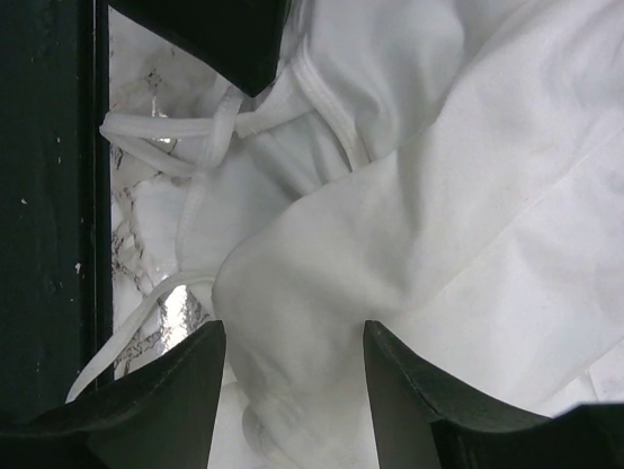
end effector proximity winner the narrow white strap at (108, 354) vs the white cloth at (440, 177):
white cloth
